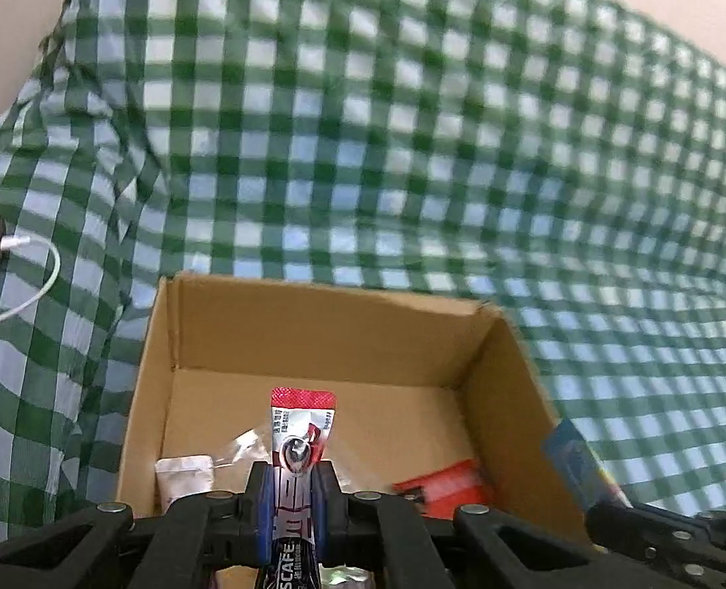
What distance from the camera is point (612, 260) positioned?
0.744 m

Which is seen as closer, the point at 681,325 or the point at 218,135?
the point at 218,135

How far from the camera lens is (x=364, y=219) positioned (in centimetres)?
63.2

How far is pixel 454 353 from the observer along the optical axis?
1.385 ft

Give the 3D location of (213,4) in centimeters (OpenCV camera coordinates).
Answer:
(-15.5, -33.7, 47.5)

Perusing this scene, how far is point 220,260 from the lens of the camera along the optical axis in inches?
21.94

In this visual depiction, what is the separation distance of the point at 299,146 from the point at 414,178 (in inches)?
5.96

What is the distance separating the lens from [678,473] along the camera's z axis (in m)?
0.466

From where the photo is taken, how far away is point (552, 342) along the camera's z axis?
1.915ft

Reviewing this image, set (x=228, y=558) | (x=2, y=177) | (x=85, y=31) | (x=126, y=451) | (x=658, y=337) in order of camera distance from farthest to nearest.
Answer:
(x=658, y=337) > (x=85, y=31) > (x=2, y=177) > (x=126, y=451) > (x=228, y=558)

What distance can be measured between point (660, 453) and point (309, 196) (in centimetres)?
53.0

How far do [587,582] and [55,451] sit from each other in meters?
0.310

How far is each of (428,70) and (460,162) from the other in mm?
127

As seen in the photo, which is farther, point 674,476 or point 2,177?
point 674,476

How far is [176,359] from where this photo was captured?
1.252 ft

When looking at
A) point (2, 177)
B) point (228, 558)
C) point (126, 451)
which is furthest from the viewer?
point (2, 177)

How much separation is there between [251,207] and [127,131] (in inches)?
7.07

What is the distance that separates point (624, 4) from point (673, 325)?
19.69 inches

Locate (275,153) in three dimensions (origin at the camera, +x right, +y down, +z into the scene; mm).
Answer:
(-100, -171, 570)

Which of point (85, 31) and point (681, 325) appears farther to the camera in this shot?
point (681, 325)

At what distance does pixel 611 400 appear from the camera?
532 mm

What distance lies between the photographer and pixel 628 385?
1.832 feet

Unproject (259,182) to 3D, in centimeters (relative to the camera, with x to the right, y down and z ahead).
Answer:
(-12.3, -13.9, 58.2)
